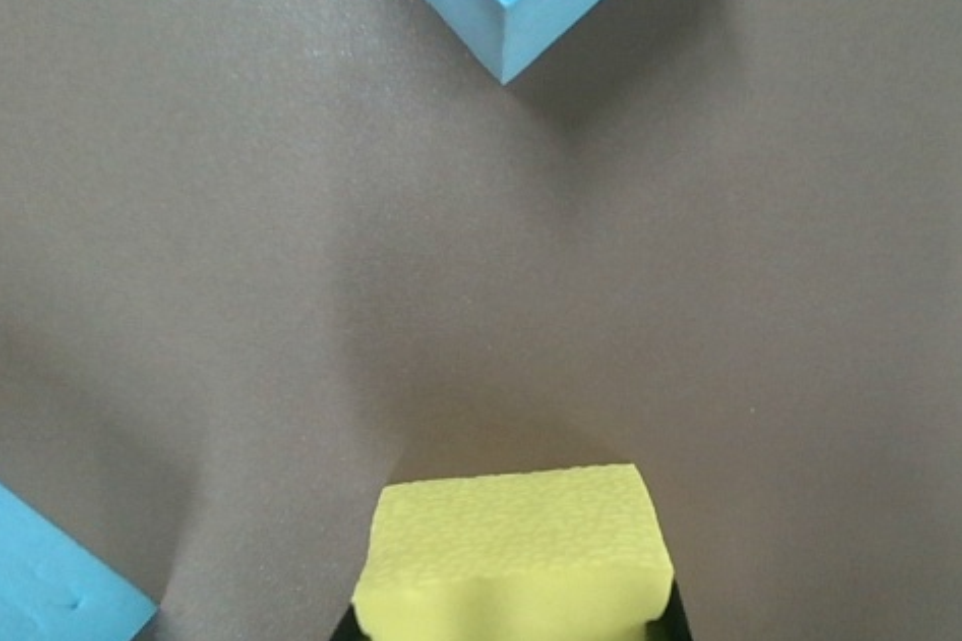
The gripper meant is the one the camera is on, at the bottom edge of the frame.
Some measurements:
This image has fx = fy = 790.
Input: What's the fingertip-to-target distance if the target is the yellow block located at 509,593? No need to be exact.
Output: 4 cm
